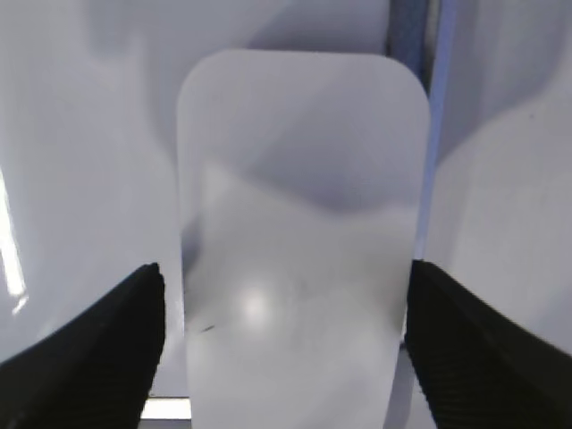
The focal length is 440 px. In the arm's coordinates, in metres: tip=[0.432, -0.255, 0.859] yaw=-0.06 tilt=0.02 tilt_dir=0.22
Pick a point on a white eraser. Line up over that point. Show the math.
White eraser: at (300, 206)
Going straight down, the gripper lands at: (283, 290)
Offset right in the image ≈ 0.004 m
Offset up in the image ≈ 0.025 m
Image right, in the arm's axes = (cos(yaw), sin(yaw)) = (cos(-0.06), sin(-0.06)) = (0.998, -0.060)
Image up, in the arm's axes = (-sin(yaw), cos(yaw)) = (0.060, 0.998)
Move = offset right × image right + offset up × image up = 0.004 × (0.998, -0.060) + 0.025 × (0.060, 0.998) = (0.005, 0.025) m
Target = tip + move = (0.432, -0.255) + (0.005, 0.025) = (0.437, -0.230) m
Distance to move = √(0.005² + 0.025²) = 0.025 m
Lined up before moving (within 0.02 m)? 0.025 ≥ 0.02, so no
